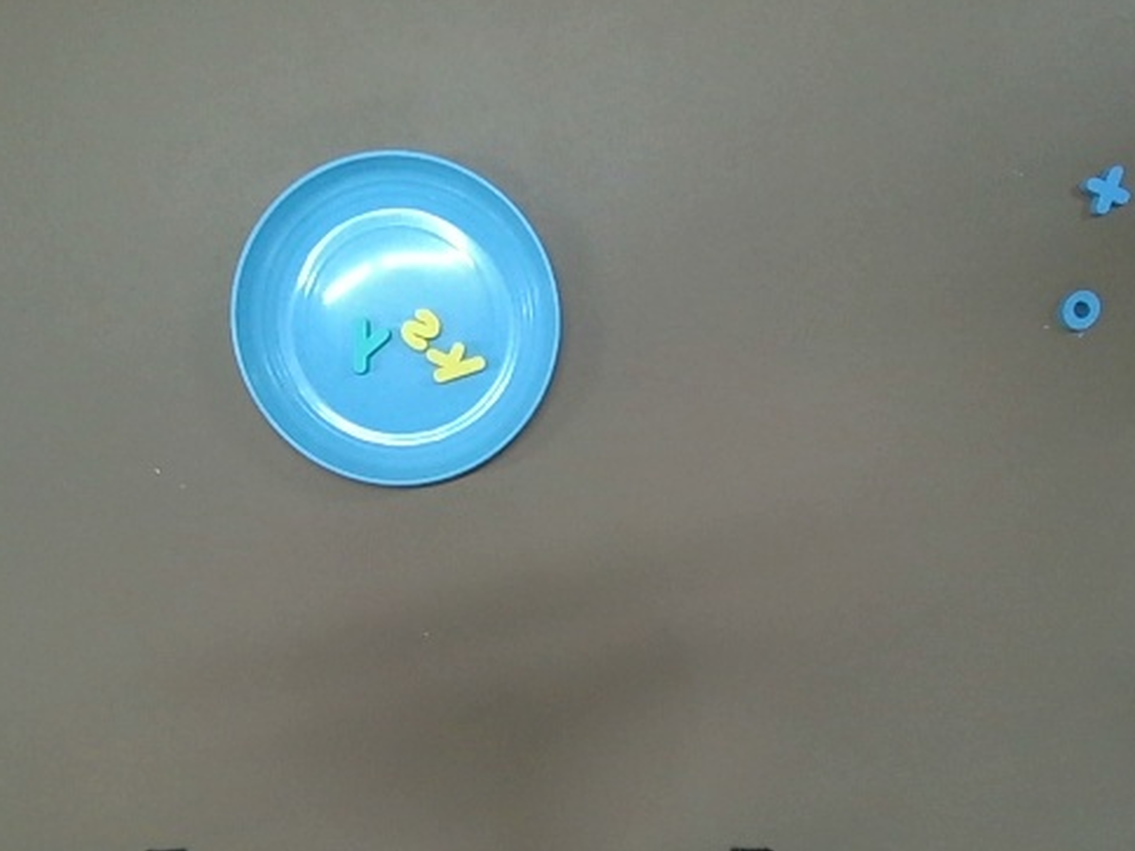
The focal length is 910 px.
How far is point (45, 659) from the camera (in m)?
0.599
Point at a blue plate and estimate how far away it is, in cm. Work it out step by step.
Location: (397, 305)
Opposite edges: (396, 153), (396, 484)
Apparent size = 484 - 153 = 331 px
Real size: about 19.7 cm
Depth = focal length * real size / apparent size = 910 * 19.7 / 331 = 54.2 cm
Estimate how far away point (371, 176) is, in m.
0.541
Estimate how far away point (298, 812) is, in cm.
62.8
